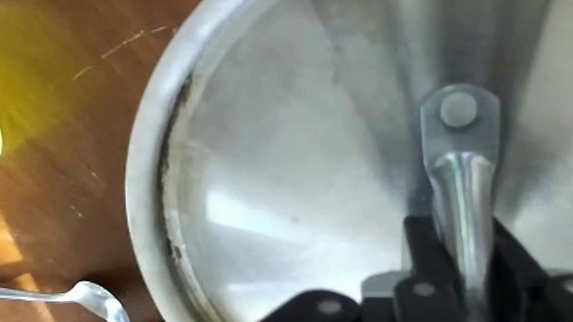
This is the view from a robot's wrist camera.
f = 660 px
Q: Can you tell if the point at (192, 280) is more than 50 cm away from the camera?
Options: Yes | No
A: No
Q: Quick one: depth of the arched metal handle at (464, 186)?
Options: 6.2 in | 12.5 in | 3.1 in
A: 6.2 in
